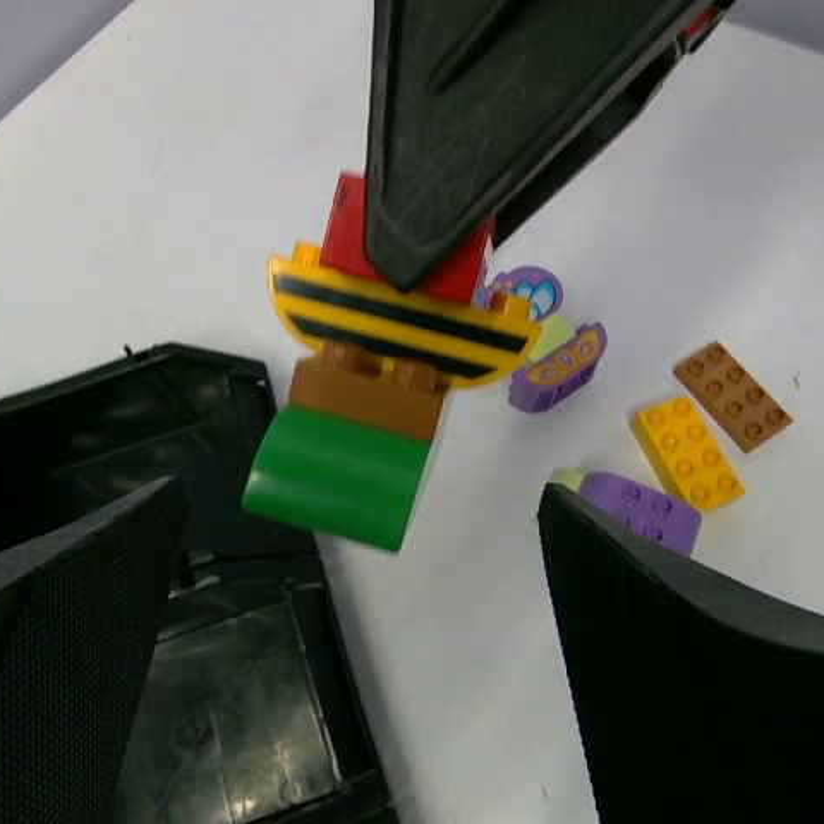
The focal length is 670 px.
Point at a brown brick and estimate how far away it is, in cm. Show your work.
Pixel: (714, 376)
Opposite edges: (693, 355), (769, 437)
Size in pixels = √((769 - 693)² + (437 - 355)²) = 112 px
Real size ≈ 6.2 cm
Distance = focal length × real size / size in pixels = 670 × 6.2 / 112 = 37.1 cm
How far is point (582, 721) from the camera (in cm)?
11.8
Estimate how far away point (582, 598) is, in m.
0.116
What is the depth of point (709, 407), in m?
0.389
